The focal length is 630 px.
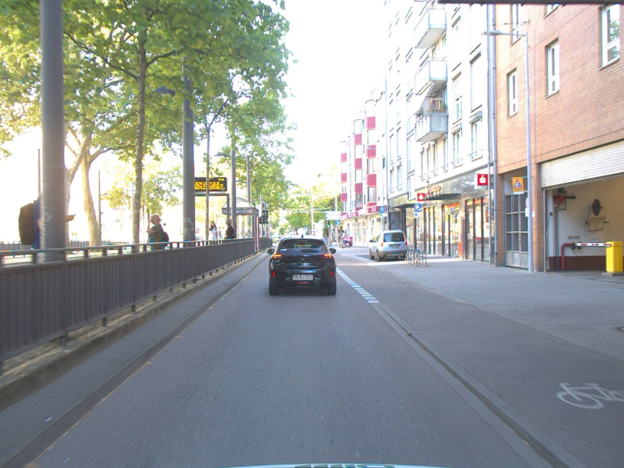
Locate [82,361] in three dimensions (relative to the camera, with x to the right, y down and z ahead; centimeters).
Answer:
(-236, 126, 651)

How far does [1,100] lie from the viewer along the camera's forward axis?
134 feet

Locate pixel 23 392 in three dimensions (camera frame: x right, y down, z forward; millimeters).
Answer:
(-2330, 1222, 5097)

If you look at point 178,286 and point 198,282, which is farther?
point 198,282

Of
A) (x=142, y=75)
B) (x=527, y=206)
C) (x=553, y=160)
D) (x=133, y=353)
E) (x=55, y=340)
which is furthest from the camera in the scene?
(x=527, y=206)

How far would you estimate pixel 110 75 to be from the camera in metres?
11.1

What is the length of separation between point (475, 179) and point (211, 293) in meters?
18.0

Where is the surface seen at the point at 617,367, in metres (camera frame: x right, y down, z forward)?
(3.39, 1.41, 7.00)

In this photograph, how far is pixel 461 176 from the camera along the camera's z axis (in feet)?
110

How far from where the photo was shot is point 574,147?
20612 mm

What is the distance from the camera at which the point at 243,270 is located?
24.8 metres

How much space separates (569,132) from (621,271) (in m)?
6.46

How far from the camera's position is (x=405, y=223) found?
2093 inches

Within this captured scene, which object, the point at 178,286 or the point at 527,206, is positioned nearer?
the point at 178,286

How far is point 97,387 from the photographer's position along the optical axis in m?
5.83

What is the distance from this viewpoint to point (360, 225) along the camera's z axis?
254 ft

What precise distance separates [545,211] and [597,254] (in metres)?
2.99

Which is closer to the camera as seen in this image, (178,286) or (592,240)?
(178,286)

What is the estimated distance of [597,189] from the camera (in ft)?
79.2

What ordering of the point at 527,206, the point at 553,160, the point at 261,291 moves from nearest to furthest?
the point at 261,291 → the point at 553,160 → the point at 527,206

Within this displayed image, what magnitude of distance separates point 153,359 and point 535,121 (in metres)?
19.8

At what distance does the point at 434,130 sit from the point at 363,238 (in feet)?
125

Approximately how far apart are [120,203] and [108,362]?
65.0m
